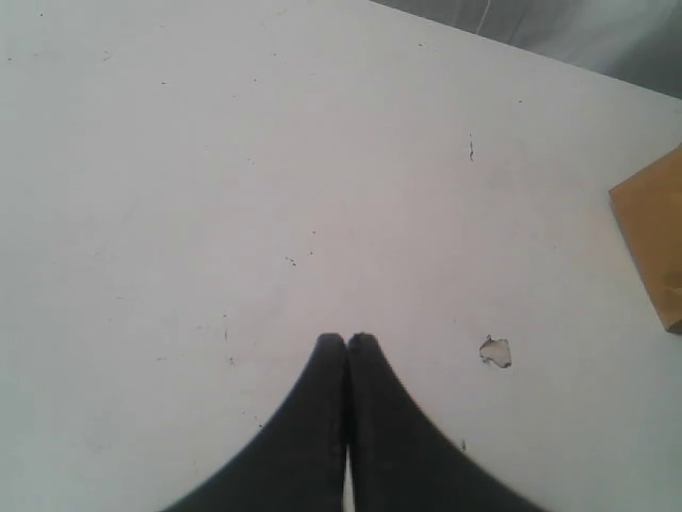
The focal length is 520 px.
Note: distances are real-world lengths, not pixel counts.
Give me the direct distance from the spot at pixel (x=130, y=376) to the spot at pixel (x=616, y=126).
545 mm.
hey which is further back, the spot at pixel (x=130, y=376) or the spot at pixel (x=616, y=126)
The spot at pixel (x=616, y=126).
Less than 700 mm from the camera: is that where the spot at pixel (x=183, y=281) is? Return a boolean.
True
How far is the spot at pixel (x=90, y=194) to the spot at pixel (x=455, y=364)?
255 mm.
How far away does the spot at pixel (x=100, y=421) sit from the point where this was shot?
249 mm.
Distance of the spot at pixel (x=100, y=421) relative to the spot at pixel (x=636, y=157)?
533 mm.
Range to the spot at pixel (x=636, y=157)?
539 mm.
Find the distance between the spot at pixel (x=455, y=364) and the camera.
315 mm.
